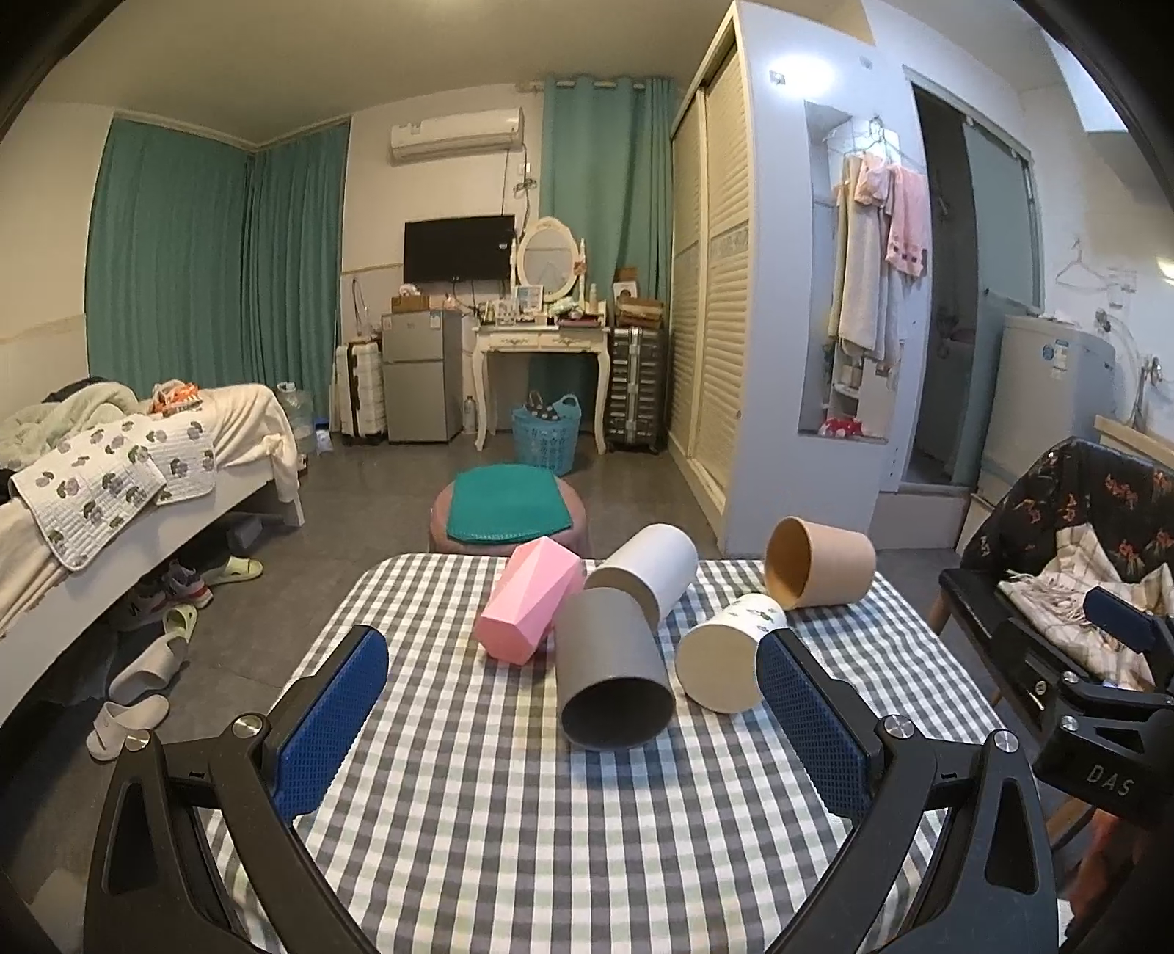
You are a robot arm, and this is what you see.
Q1. In this image, would the grey cup located at (617, 700) be right or left of the tan cup located at (817, 564)?
A1. left

Q2. Is the grey cup located at (617, 700) broader than 11 centimetres?
A2. no

